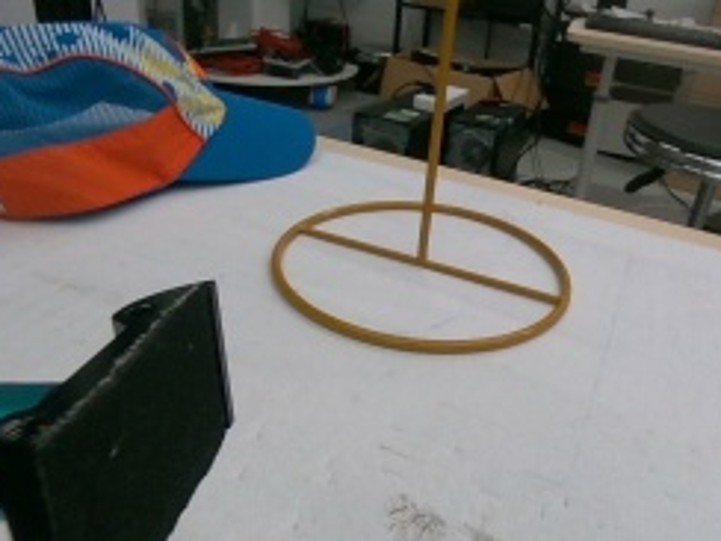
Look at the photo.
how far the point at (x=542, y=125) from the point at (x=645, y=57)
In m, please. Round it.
about 1.62 m

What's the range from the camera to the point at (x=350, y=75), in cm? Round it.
about 305 cm

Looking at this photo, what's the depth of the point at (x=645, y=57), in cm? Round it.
about 125 cm

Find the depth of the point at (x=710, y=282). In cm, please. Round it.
about 35 cm

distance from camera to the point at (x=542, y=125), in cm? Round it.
about 283 cm

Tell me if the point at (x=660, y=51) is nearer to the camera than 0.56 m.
nope

